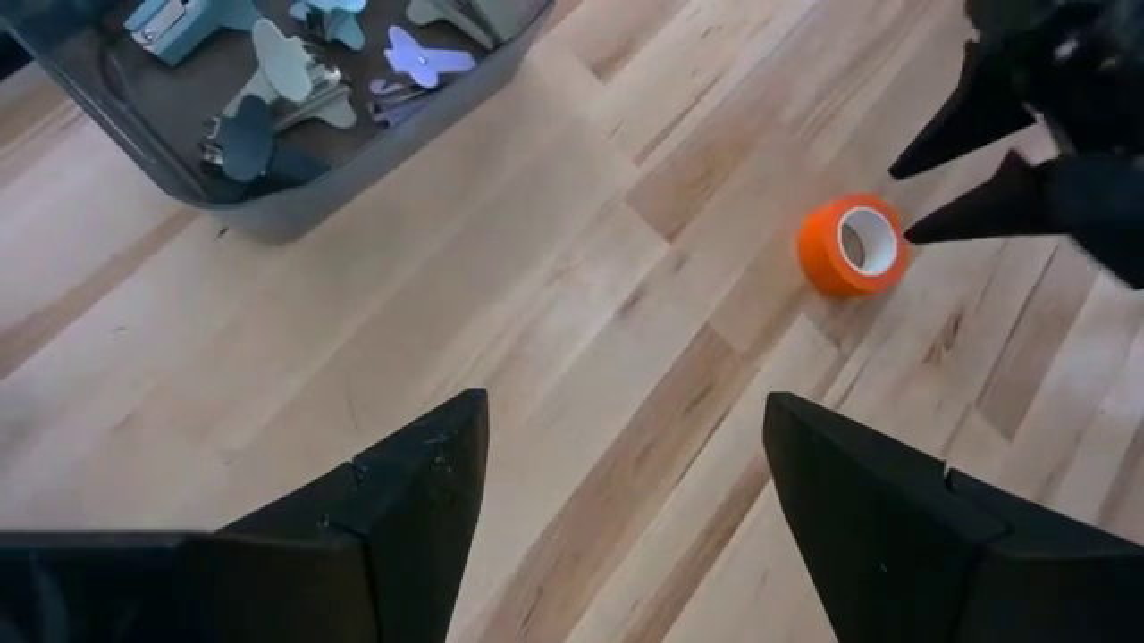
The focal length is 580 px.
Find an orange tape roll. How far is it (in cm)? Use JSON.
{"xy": [851, 243], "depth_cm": 35.6}
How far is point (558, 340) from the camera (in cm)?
30.9
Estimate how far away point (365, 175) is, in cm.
26.6
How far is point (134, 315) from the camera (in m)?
0.255
